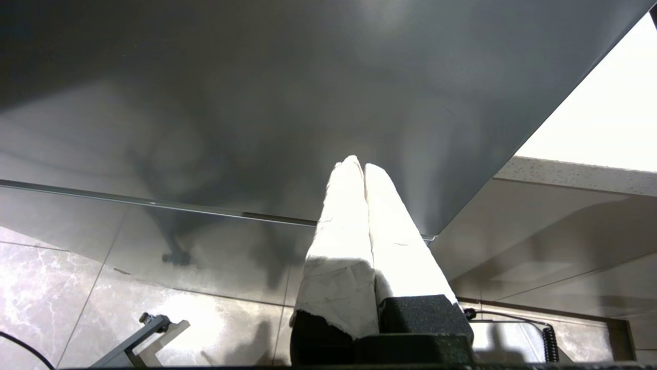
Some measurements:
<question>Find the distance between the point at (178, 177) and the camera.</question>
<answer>Approx. 12.8 in</answer>
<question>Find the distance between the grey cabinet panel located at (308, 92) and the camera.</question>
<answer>Approx. 8.0 in</answer>
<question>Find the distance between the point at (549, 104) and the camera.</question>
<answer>Approx. 7.4 in</answer>
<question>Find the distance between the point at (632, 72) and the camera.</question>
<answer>Approx. 12.8 in</answer>
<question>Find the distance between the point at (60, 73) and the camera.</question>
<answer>Approx. 8.6 in</answer>
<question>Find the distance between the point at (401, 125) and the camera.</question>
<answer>Approx. 8.6 in</answer>
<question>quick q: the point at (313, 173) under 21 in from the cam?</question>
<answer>Yep</answer>
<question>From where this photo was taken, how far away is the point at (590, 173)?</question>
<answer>Approx. 11.7 in</answer>
